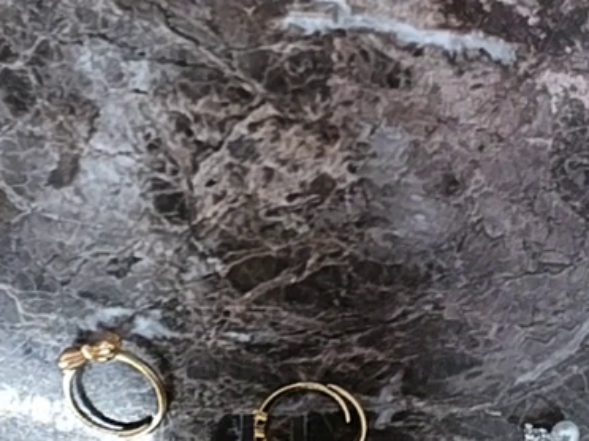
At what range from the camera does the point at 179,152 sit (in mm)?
101

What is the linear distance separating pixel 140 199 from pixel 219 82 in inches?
1.08

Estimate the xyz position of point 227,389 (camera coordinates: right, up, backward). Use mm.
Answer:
(-13, -35, -108)

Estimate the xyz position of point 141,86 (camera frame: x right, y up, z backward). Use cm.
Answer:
(-3.0, 2.6, -10.0)

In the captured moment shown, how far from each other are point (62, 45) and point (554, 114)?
102mm

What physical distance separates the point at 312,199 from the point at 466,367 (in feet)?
0.158

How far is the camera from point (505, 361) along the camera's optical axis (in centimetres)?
10.8

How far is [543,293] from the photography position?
0.349 feet

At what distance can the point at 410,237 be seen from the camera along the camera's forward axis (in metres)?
0.104

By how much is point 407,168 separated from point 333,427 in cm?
5.6

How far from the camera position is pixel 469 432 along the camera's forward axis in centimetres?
11.0

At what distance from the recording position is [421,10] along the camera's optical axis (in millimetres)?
99

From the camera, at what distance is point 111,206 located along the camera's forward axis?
0.336 ft

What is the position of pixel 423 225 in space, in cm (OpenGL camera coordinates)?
(2.5, -0.1, -10.4)

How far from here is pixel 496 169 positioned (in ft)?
0.338

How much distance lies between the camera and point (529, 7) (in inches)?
3.90

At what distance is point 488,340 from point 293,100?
0.063m
